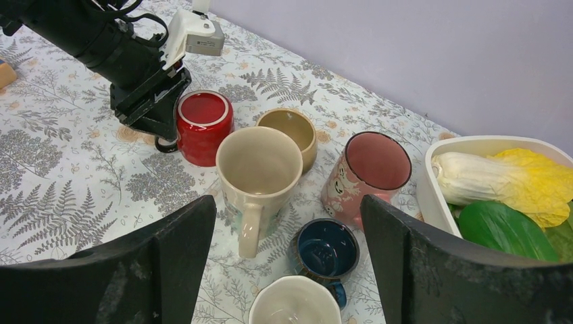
Operator: To avoid crossing, the arm entering from the image's left edge should take which object, the handle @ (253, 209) or the pink mug @ (373, 167)?
Robot: the handle
Operator: If the pink mug @ (373, 167) were stacked directly on top of the handle, which way would the pink mug @ (373, 167) have to shift sideways in the image: left or right?
Robot: left
Operator: Picture a shutter sliding up over the image from the bottom. Which gets covered first: the handle or the red mug @ (205, 125)?
Robot: the handle
Operator: Annotating this image, I draw a line starting at the red mug @ (205, 125) and ending at the gripper. Does it head right or left?
Robot: right
